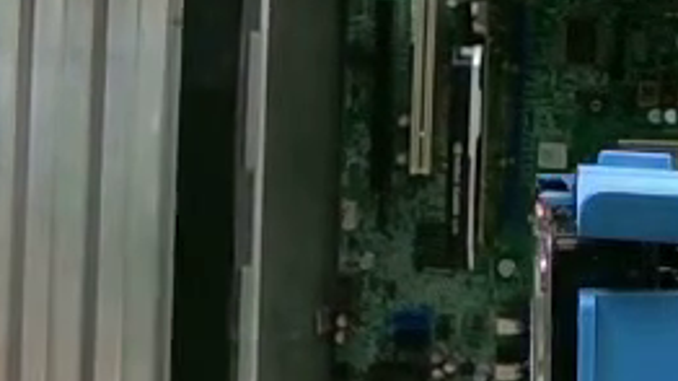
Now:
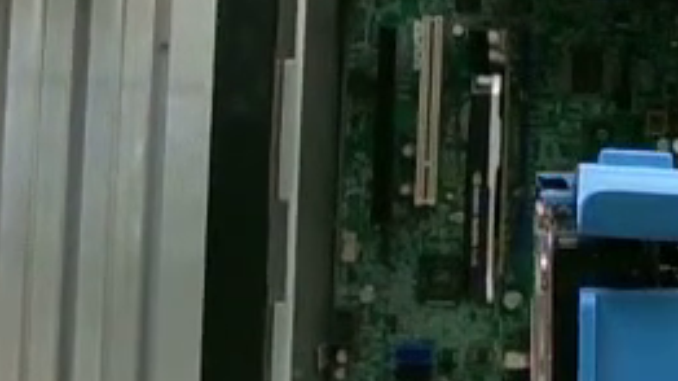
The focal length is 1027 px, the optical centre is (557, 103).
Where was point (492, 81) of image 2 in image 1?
[474, 52]
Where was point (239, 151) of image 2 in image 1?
[206, 121]
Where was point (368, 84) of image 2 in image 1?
[366, 56]
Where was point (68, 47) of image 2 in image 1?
[88, 23]
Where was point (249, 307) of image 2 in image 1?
[216, 270]
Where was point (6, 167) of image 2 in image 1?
[32, 137]
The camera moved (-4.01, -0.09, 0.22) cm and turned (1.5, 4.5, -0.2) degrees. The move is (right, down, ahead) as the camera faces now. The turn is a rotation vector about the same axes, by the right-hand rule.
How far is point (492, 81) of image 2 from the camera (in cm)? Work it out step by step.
In image 1: (474, 52)
Lens distortion: small
Corrected for the turn = (474, 52) rotated by (-1.5, -4.5, 0.2) degrees = (392, 78)
Disparity in x = 392 - 492 = -100 px
Pixels from centre = 392 - 557 = -165 px
Depth = (focal length · move right - pixels from centre · move ahead) / disparity = (1027 · (-4.01) - (-165) · 0.22) / (-100) = (-4118.27 - (-36.3)) / (-100) = -4081.97 / (-100) = 40.8 cm
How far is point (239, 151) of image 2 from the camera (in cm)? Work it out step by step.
In image 1: (206, 121)
Lens distortion: small
Corrected for the turn = (206, 121) rotated by (-1.5, -4.5, 0.2) degrees = (113, 147)
Disparity in x = 113 - 239 = -126 px
Pixels from centre = 113 - 557 = -444 px
Depth = (focal length · move right - pixels from centre · move ahead) / disparity = (1027 · (-4.01) - (-444) · 0.22) / (-126) = (-4118.27 - (-97.68)) / (-126) = -4020.59 / (-126) = 31.9 cm
